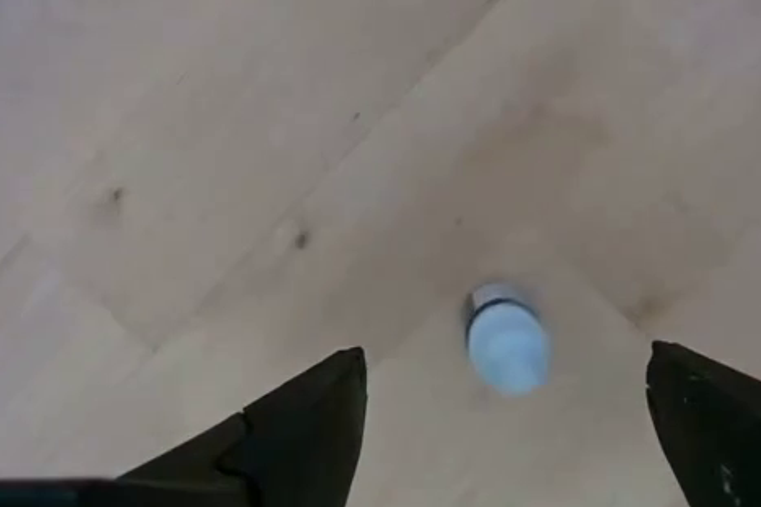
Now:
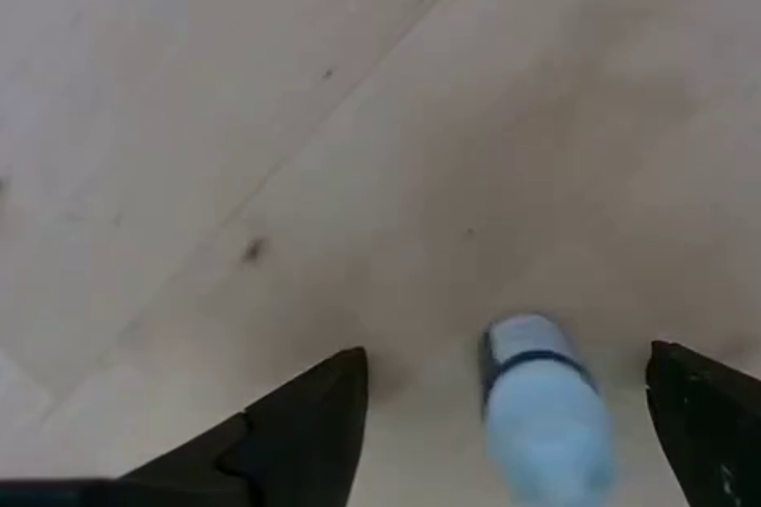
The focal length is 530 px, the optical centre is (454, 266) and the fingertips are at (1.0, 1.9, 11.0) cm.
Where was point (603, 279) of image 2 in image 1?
[552, 254]
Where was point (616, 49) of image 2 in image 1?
[558, 98]
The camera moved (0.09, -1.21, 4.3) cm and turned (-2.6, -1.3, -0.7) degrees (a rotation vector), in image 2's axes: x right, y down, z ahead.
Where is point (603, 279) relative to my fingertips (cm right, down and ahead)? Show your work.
Match in image 1: (552, 254)
Lens distortion: small
Without the rotation = (552, 254) rotated by (2.6, 1.3, 0.7) degrees = (565, 231)
Shift in y = 231 − 279 = -48 px
Pixels from centre = 231 − 266 = -35 px
Depth = (focal length × move down − pixels from centre × move ahead) ÷ shift = (530 × (-1.21) − (-35) × 4.3) ÷ (-48) = (-641.3 − (-150.5)) ÷ (-48) = -490.8 ÷ (-48) = 10.2 cm
Right of the camera = (x − centre x) × depth ÷ focal length = (603 − 454) × 10.2 ÷ 530 = 2.9 cm
Down from the camera = (y − centre y) × depth ÷ focal length = (279 − 266) × 10.2 ÷ 530 = 0.3 cm
Offset = (right, down, depth) − fingertips = (2.9, 0.3, 10.2) − (1.0, 1.9, 11.0) = (1.9, -1.6, -0.8) cm
Between the fingers? maybe
